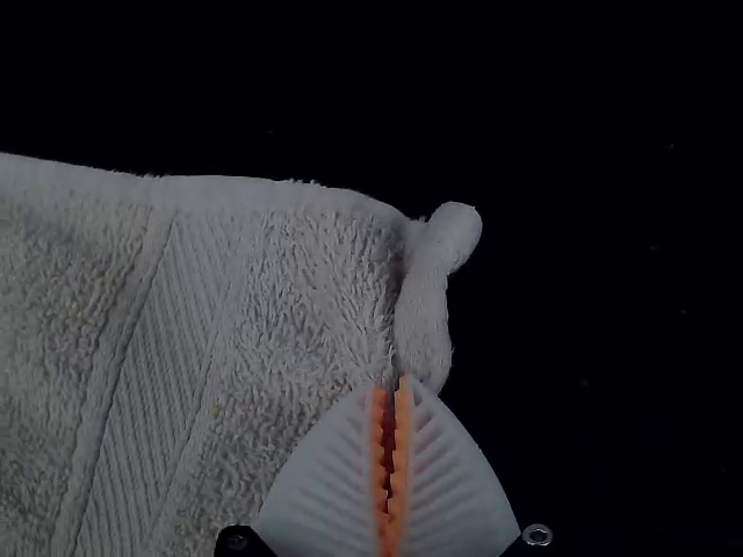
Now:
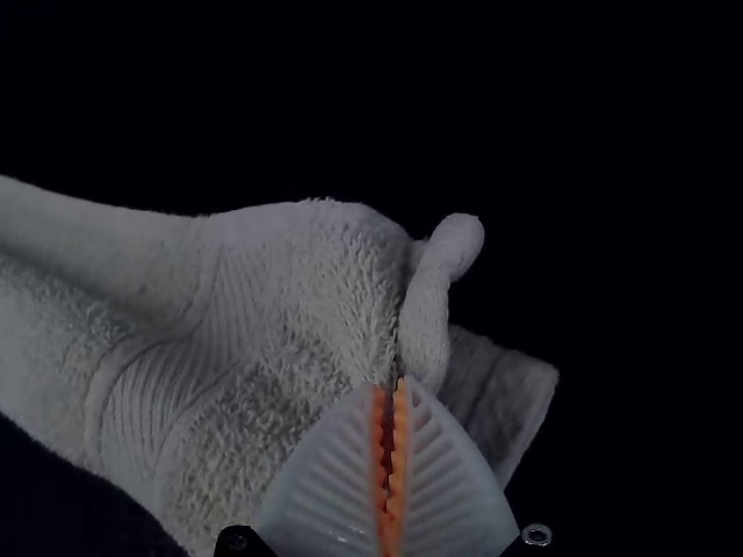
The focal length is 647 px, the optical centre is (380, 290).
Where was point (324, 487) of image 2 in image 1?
moved
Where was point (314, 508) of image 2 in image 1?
moved
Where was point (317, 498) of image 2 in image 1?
moved
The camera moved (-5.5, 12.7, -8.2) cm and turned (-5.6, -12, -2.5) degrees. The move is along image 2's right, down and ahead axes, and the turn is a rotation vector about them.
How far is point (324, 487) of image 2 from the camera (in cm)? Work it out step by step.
Same point in image 1: it moved, so can't triangulate
Depth by eye ≈ 10.0 cm
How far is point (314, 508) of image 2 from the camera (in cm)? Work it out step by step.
Same point in image 1: it moved, so can't triangulate
Depth by eye ≈ 9.7 cm
